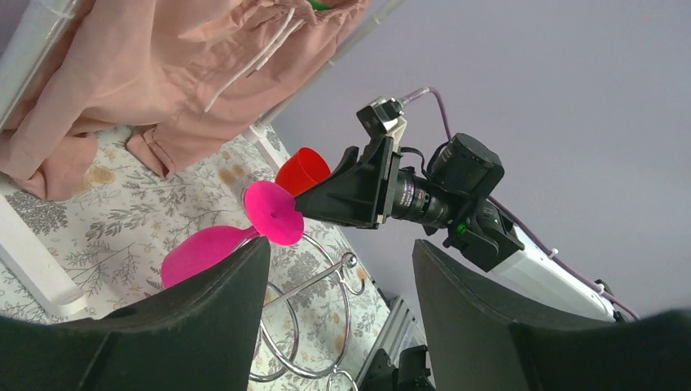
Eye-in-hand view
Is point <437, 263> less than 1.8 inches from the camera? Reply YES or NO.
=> NO
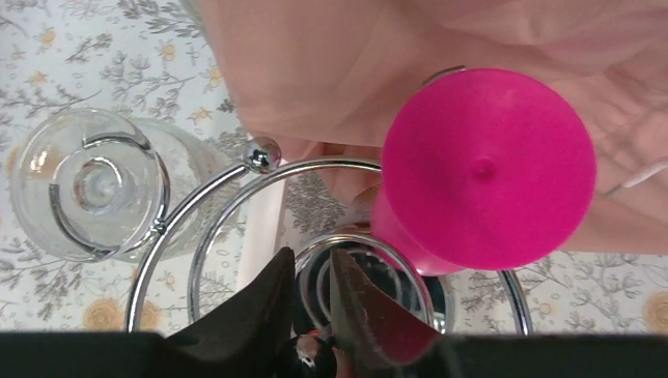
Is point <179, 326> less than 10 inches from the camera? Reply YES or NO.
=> NO
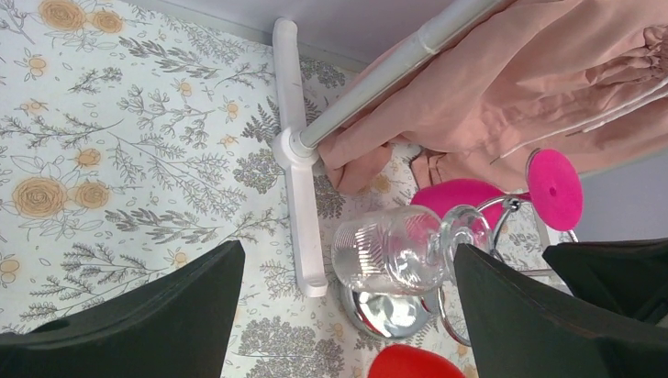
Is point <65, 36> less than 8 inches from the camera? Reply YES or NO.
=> NO
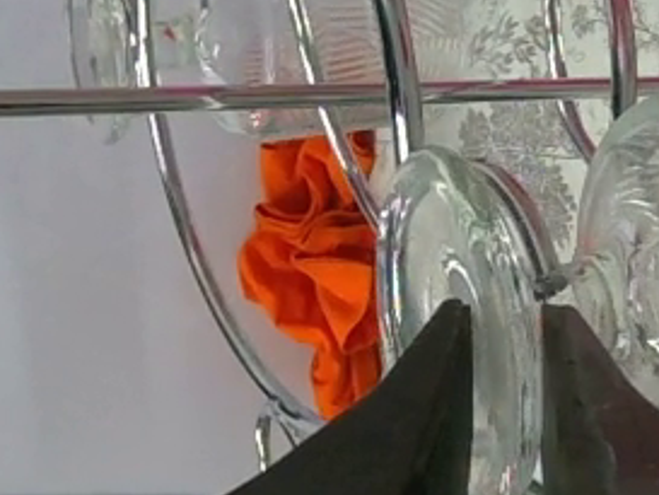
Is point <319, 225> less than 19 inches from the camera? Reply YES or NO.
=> NO
